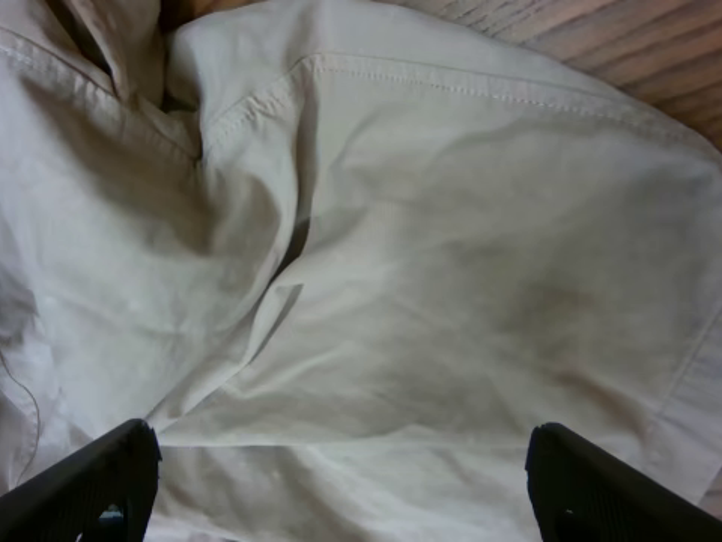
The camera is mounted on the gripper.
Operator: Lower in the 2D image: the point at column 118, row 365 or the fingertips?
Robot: the fingertips
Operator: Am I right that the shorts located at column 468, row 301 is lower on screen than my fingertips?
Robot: no
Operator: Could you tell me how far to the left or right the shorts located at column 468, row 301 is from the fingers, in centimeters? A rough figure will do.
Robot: right: 4 cm
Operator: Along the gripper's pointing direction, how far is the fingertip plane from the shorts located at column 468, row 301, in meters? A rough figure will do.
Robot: 0.08 m
